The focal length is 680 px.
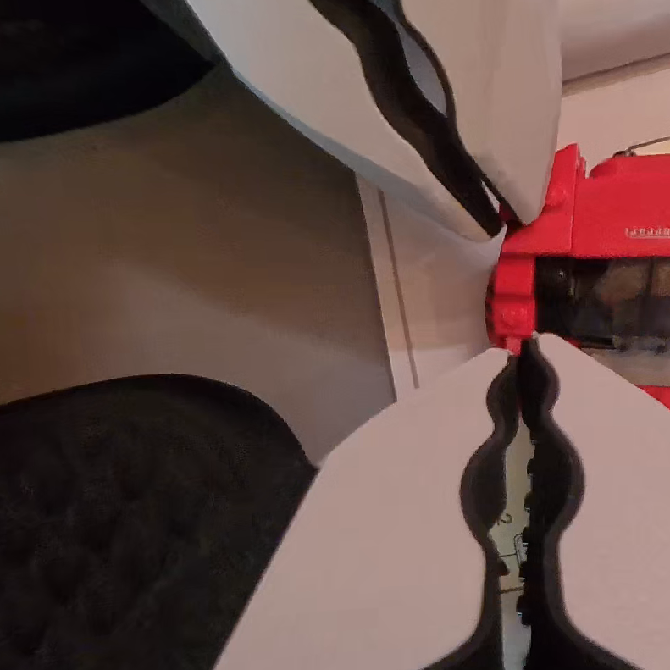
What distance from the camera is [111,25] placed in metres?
0.21

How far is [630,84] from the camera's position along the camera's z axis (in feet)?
0.54

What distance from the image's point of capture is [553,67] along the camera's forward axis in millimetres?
118

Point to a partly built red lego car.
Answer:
(663, 225)

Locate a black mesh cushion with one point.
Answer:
[109, 560]

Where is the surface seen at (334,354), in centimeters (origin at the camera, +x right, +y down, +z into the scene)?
(0.2, 0.6, 18.9)

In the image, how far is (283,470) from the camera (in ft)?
0.59

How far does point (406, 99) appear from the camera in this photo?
0.447ft

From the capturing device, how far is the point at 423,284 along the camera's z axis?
0.18m

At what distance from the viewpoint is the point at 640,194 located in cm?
12.9

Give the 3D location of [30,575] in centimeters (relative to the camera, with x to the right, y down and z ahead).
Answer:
(-7.2, 6.2, 19.4)

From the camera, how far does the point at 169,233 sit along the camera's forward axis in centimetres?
21.6
